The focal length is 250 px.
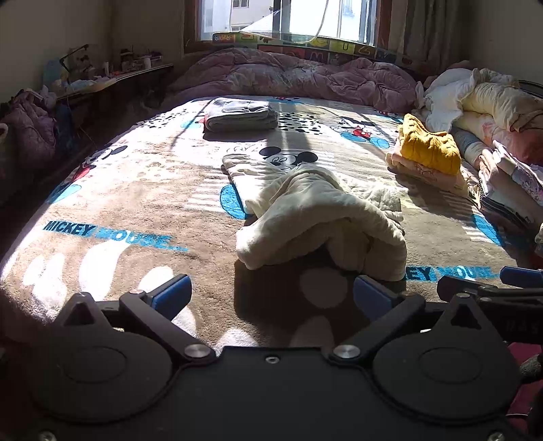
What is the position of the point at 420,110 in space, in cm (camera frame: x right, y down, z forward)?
(92.0, -67.3, 127.2)

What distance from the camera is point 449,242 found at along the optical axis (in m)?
0.422

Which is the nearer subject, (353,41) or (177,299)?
(177,299)

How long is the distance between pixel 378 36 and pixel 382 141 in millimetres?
1247

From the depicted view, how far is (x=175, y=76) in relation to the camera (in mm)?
1630

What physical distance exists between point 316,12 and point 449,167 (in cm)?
155.3

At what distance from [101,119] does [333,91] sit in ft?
4.780

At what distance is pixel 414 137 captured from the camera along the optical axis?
56.1 centimetres

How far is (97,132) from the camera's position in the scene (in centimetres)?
118.1

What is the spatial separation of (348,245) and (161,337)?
13.02 inches

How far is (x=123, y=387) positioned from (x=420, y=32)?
2.178m

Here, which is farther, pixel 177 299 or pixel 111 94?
pixel 111 94

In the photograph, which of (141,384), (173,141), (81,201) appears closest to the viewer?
(141,384)

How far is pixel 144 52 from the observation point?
1534mm

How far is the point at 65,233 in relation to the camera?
0.374 meters

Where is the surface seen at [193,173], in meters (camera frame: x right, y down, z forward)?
(-0.187, -0.107, 0.571)

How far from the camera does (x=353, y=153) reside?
0.712 meters

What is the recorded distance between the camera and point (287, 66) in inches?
58.26

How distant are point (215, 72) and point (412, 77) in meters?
1.392

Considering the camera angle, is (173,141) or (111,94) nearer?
(173,141)

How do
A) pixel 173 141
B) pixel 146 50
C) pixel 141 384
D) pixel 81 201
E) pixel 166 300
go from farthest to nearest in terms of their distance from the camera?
pixel 146 50 > pixel 173 141 > pixel 81 201 > pixel 166 300 > pixel 141 384

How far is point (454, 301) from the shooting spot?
0.078m

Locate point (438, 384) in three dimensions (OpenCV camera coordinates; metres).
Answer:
(0.039, 0.039, 0.040)
